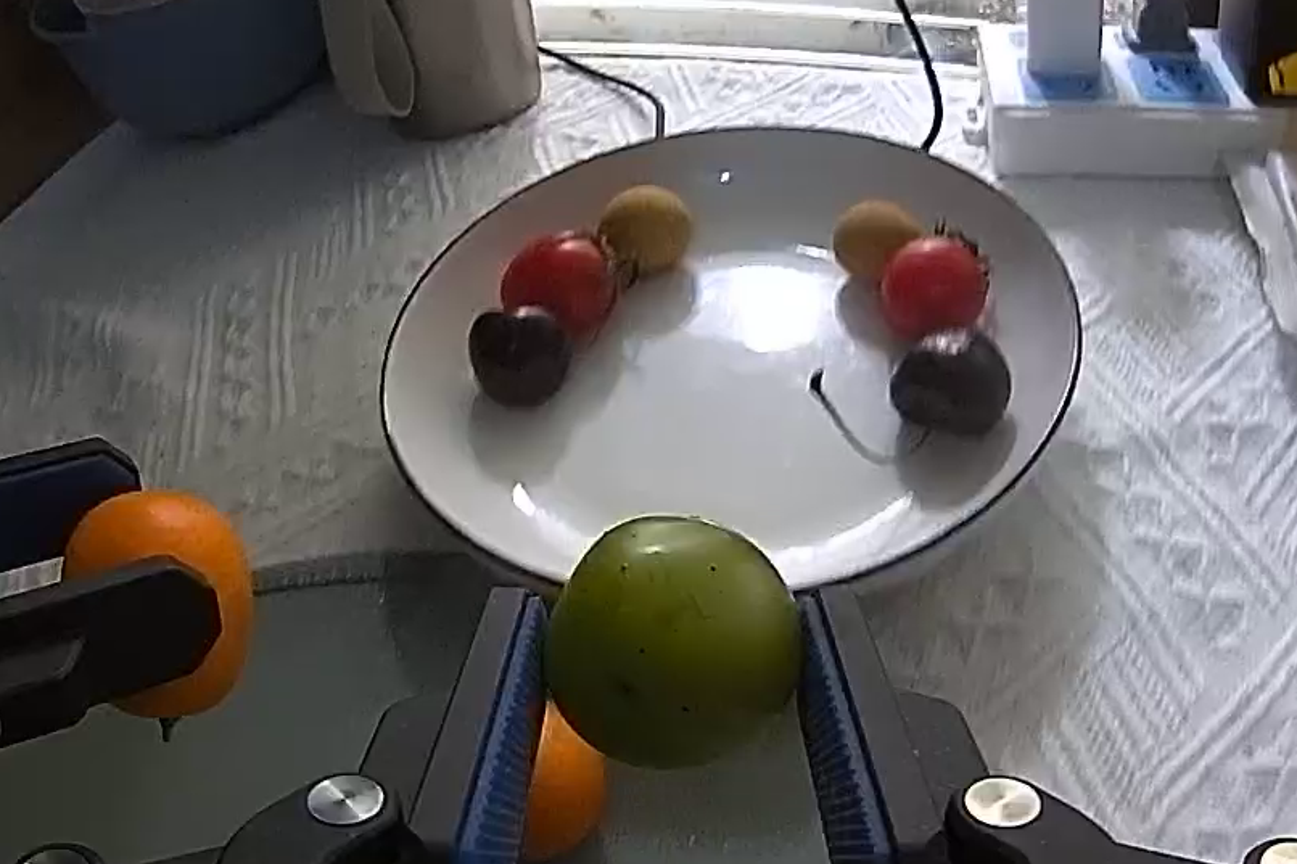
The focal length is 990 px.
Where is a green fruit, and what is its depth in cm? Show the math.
Location: (676, 641)
Edges: (569, 723), (766, 559)
Apparent size = √((766 - 569)² + (723 - 559)²) = 256 px
Physical size ≈ 3.1 cm
Distance = focal length · physical size / apparent size = 990 · 3.1 / 256 = 12.0 cm
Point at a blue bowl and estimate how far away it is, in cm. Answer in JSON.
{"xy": [193, 24], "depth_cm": 37.3}
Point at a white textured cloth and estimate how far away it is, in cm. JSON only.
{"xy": [1265, 597], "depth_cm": 19.1}
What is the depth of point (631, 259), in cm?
29.2
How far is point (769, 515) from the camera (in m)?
0.23
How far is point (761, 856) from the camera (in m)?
0.17
